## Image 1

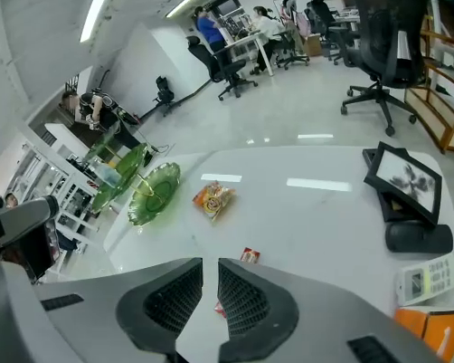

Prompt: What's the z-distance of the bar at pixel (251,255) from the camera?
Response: 7.9 inches

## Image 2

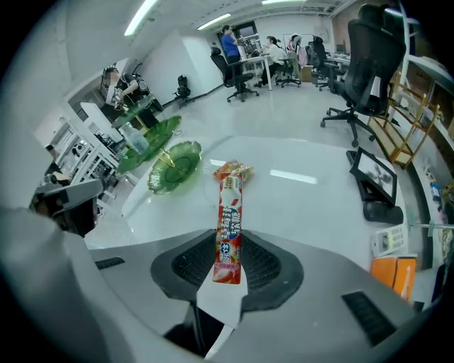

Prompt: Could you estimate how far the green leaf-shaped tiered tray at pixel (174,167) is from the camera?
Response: 15.1 inches

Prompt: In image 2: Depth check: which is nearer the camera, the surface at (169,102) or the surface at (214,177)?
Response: the surface at (214,177)

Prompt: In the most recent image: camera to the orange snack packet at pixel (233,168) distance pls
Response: 11.1 inches

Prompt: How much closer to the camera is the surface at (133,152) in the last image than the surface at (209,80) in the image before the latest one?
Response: 154.9 inches

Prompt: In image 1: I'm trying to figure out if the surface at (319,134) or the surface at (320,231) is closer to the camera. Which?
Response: the surface at (320,231)

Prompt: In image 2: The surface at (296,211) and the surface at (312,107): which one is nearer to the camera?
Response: the surface at (296,211)

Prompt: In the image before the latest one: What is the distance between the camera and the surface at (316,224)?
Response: 7.9 inches

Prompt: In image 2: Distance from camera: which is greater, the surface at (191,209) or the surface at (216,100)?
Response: the surface at (216,100)

